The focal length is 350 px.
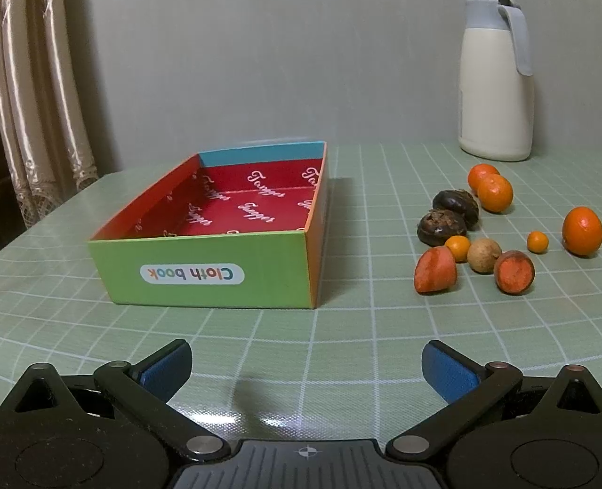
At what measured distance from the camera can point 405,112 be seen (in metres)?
0.617

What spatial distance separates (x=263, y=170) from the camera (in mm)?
446

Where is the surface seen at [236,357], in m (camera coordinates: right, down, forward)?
(-0.039, 0.069, 0.205)

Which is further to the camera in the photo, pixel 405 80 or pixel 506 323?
pixel 405 80

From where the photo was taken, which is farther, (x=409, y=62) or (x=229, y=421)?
(x=409, y=62)

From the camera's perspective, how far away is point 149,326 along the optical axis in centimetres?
23.5

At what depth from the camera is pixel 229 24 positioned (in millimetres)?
585

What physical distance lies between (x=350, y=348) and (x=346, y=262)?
0.330ft

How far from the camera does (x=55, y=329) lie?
23.6 cm

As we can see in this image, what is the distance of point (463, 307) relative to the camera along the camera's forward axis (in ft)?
0.727

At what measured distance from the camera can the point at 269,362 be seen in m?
0.199

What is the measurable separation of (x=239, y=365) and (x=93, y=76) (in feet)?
2.643

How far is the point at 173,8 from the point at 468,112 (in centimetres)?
60.7

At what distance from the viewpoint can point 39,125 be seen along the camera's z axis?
596 millimetres

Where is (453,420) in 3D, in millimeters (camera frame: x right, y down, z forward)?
(33, 38, 65)

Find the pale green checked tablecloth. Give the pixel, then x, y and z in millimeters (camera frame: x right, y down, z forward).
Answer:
[356, 333], at (34, 56, 213)

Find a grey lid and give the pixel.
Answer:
[484,15]

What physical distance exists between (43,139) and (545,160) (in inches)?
40.06

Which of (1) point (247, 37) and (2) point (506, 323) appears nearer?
(2) point (506, 323)

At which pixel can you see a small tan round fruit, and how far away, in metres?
[484,254], 0.241 metres
